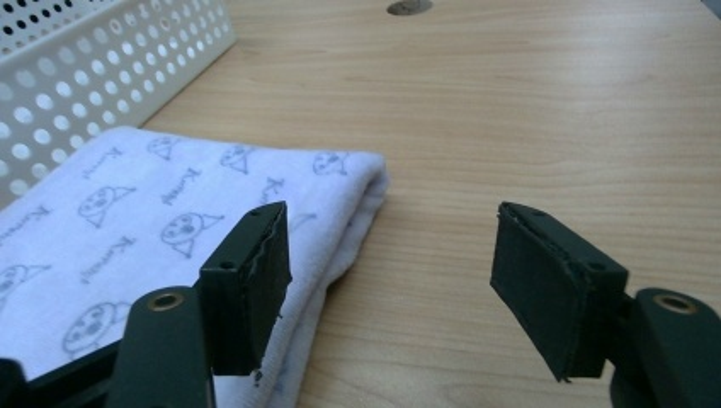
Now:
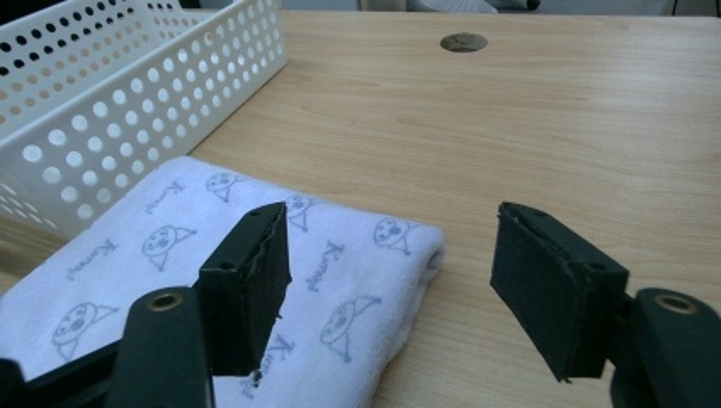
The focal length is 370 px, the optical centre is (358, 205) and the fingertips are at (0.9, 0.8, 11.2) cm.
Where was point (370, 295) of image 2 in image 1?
[306, 213]
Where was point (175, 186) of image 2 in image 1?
[115, 151]
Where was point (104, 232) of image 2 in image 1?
[37, 199]
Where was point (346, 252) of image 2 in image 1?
[285, 184]
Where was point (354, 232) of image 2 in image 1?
[294, 165]
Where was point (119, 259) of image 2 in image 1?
[53, 222]
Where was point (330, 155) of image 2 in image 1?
[279, 116]
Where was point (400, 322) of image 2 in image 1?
[338, 237]
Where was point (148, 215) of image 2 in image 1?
[85, 180]
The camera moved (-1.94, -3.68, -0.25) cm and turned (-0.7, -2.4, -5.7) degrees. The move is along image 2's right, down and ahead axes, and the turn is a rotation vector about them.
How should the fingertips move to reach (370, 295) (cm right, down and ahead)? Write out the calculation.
Match in image 1: (306, 213)
Lens distortion: small
Corrected for the turn = (306, 213) rotated by (0.7, 2.4, 5.7) degrees = (321, 204)
Disparity in y = 204 - 295 = -91 px
Pixels from centre = 204 - 205 = -1 px
Depth = (focal length * move down - pixels from centre * move ahead) / disparity = (370 * (-3.68) - (-1) * (-0.25)) / (-91) = (-1361.6 - 0.25) / (-91) = -1361.85 / (-91) = 15.0 cm
Right of the camera = (x - centre x) * depth / focal length = (370 - 358) * 15.0 / 370 = 0.5 cm
Down from the camera = (y - centre y) * depth / focal length = (295 - 205) * 15.0 / 370 = 3.6 cm
Offset = (right, down, depth) - fingertips = (0.5, 3.6, 15.0) - (0.9, 0.8, 11.2) = (-0.4, 2.8, 3.8) cm
Between the fingers? no
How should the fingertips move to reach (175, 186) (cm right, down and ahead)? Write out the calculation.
Match in image 1: (115, 151)
Lens distortion: small
Corrected for the turn = (115, 151) rotated by (0.7, 2.4, 5.7) degrees = (143, 125)
Disparity in y = 125 - 186 = -61 px
Pixels from centre = 125 - 205 = -80 px
Depth = (focal length * move down - pixels from centre * move ahead) / disparity = (370 * (-3.68) - (-80) * (-0.25)) / (-61) = (-1361.6 - 20) / (-61) = -1381.6 / (-61) = 22.6 cm
Right of the camera = (x - centre x) * depth / focal length = (175 - 358) * 22.6 / 370 = -11.2 cm
Down from the camera = (y - centre y) * depth / focal length = (186 - 205) * 22.6 / 370 = -1.2 cm
Offset = (right, down, depth) - fingertips = (-11.2, -1.2, 22.6) - (0.9, 0.8, 11.2) = (-12.1, -2.0, 11.4) cm
Between the fingers? no
